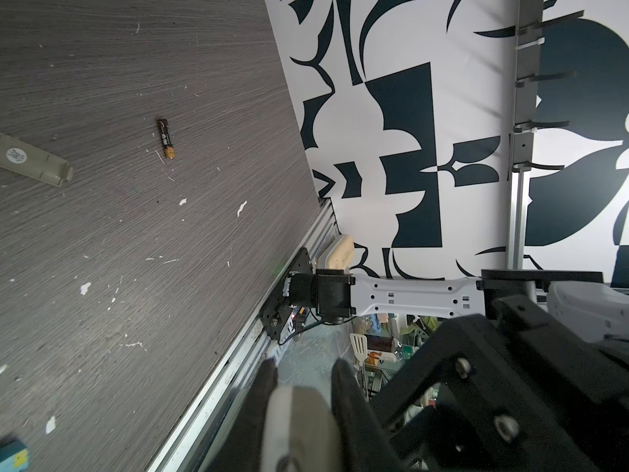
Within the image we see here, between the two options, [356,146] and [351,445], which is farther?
[356,146]

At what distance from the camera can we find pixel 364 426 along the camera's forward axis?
66 millimetres

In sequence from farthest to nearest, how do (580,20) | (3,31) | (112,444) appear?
(580,20) > (112,444) > (3,31)

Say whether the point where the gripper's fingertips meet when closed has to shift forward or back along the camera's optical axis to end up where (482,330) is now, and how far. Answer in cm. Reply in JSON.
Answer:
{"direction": "forward", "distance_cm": 1.8}

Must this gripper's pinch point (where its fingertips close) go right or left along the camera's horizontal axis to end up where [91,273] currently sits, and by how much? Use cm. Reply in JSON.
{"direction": "left", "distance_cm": 21.0}

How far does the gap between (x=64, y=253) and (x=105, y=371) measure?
0.115 m

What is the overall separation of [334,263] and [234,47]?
0.481m

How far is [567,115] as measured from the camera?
19.89 inches

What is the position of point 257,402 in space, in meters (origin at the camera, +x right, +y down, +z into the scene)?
(-0.015, 0.042, 0.072)

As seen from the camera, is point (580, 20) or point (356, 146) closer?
point (580, 20)

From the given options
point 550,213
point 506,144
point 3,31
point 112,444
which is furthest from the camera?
point 550,213

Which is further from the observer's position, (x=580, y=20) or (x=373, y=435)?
(x=580, y=20)

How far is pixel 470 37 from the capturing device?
49.2 centimetres

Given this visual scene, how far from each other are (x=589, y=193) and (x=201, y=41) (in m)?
0.766

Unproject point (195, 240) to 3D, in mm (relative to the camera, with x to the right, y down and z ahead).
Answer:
(-164, 4, 354)

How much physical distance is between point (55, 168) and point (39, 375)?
164 millimetres

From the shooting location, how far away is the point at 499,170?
0.590 meters

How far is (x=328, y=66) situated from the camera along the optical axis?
59.8 centimetres

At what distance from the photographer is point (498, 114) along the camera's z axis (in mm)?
539

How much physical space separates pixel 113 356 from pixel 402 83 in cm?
65.1

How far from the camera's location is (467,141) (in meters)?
0.581

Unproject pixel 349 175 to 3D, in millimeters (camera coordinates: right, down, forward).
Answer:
(93, -156, 719)

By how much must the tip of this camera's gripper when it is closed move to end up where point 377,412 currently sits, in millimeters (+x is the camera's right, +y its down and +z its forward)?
(29, 17, 11)

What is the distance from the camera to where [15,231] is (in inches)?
7.86

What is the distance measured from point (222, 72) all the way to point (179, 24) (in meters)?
0.079

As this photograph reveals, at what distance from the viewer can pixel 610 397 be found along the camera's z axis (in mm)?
85

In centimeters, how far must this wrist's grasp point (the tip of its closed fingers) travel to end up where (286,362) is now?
48.6
